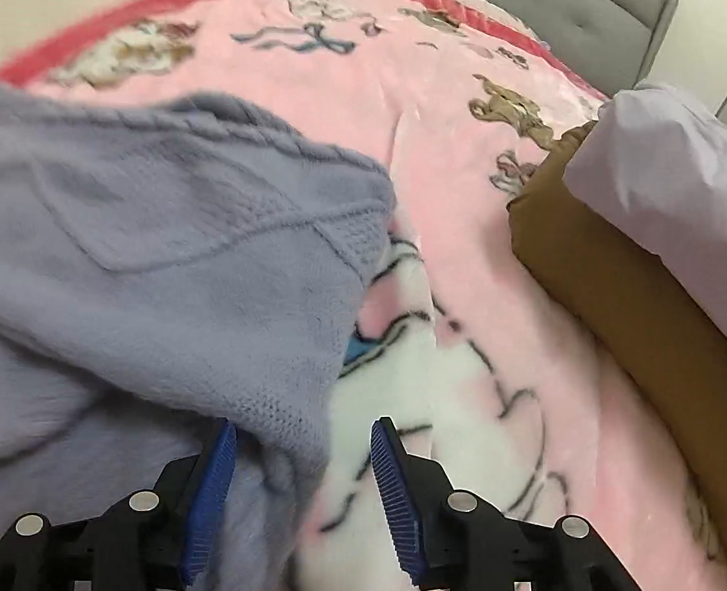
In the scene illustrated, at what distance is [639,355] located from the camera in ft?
0.794

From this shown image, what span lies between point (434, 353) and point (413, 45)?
1.965ft

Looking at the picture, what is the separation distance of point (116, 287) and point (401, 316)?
0.512 feet

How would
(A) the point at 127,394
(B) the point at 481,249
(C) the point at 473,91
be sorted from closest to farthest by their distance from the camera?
1. (A) the point at 127,394
2. (B) the point at 481,249
3. (C) the point at 473,91

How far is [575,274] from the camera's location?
0.268 m

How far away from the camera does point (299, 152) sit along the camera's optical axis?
233 millimetres

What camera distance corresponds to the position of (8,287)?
128 mm

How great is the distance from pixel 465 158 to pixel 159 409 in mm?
361

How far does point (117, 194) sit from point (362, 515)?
206mm

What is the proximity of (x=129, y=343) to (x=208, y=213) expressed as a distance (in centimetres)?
8.2

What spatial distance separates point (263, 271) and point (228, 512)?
111mm

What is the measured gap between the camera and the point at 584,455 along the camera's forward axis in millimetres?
226

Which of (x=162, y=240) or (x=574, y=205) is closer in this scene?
(x=162, y=240)

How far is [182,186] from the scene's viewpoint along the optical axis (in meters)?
0.195

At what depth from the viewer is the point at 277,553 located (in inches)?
5.17

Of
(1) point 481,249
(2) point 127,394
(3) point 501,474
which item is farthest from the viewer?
(1) point 481,249

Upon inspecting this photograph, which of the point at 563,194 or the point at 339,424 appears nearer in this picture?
the point at 339,424

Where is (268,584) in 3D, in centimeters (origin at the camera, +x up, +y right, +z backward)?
(-11.3, -3.3, -12.3)

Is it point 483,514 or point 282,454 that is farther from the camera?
point 282,454

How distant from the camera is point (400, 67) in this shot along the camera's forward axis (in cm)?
49.5

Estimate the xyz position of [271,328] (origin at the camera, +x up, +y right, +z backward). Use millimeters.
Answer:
(-14, -41, -174)

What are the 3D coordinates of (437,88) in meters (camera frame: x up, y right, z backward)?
(0.280, 0.108, -0.484)

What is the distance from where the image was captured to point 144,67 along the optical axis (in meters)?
0.349
